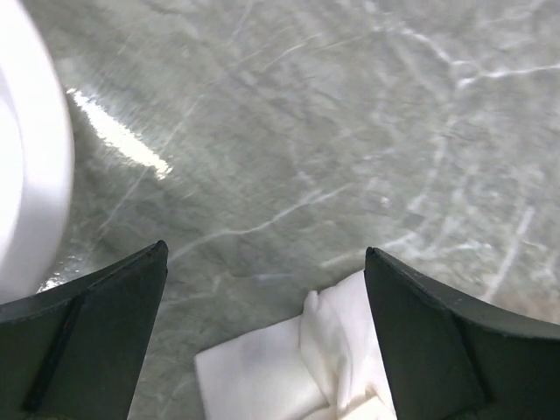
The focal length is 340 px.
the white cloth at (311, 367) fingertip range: 11.1 cm
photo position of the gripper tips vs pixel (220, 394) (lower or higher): higher
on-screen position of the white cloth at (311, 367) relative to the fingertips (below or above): below
